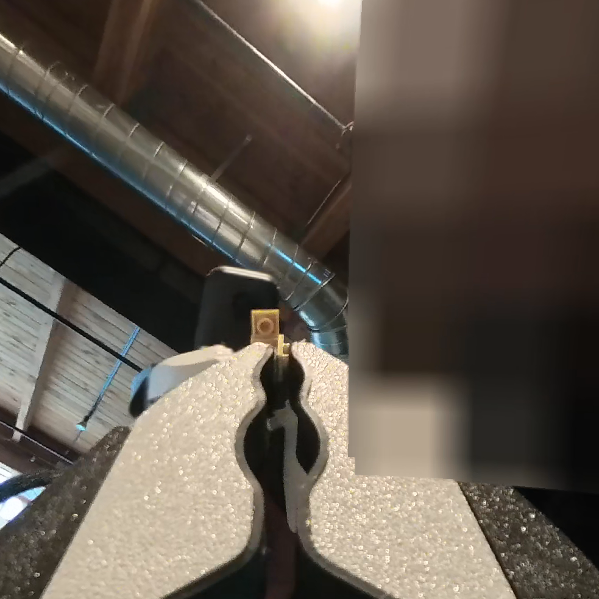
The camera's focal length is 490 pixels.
Depth to the point at x=35, y=227, please. approximately 7.8 feet
How much is the distance from the point at x=20, y=56 to the point at x=170, y=298? approximately 3.7 feet
Find the depth of the point at x=170, y=298. approximately 8.5 feet
Give me the depth of the point at x=190, y=546. approximately 0.2 feet
Which of the point at x=20, y=56 or the point at x=185, y=11 is the shorter distance from the camera? the point at x=20, y=56
How far does the camera sit from the point at x=308, y=180? approximately 9.4 feet
How far away does the point at x=190, y=22 sit from the point where this was shot? approximately 8.5 feet
